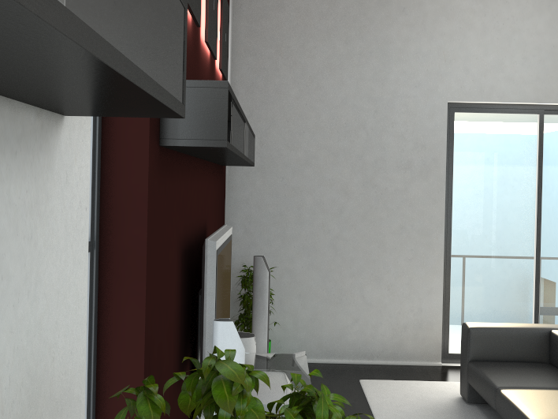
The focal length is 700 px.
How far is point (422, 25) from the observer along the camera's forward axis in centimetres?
709

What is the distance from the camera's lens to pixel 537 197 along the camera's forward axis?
7257mm

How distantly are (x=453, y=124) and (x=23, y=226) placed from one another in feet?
20.6

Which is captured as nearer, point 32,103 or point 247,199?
point 32,103

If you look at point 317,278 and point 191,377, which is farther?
point 317,278

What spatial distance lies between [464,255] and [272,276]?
6.59ft

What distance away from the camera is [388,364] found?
7189 mm

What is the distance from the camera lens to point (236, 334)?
333cm

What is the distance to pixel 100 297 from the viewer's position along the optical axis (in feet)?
9.60

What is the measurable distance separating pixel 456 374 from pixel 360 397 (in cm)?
132

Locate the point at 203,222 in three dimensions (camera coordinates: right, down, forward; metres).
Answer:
(-0.55, 0.10, 5.13)

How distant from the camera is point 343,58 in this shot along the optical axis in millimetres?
7107

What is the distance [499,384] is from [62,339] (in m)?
4.14

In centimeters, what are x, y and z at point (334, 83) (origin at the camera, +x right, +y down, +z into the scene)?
(57, -129, 712)

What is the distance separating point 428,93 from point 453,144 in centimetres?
59

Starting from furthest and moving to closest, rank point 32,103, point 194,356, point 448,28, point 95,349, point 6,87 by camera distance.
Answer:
point 448,28 → point 194,356 → point 95,349 → point 32,103 → point 6,87

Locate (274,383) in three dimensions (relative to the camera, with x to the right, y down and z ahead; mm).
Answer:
(-29, 1147, 4645)

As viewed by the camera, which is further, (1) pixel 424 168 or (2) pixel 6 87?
(1) pixel 424 168

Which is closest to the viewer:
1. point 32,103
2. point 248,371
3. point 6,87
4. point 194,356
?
point 6,87

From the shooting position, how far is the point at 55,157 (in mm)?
1694

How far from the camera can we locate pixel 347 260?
718 centimetres

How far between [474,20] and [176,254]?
4716mm

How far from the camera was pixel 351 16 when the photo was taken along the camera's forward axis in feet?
23.3
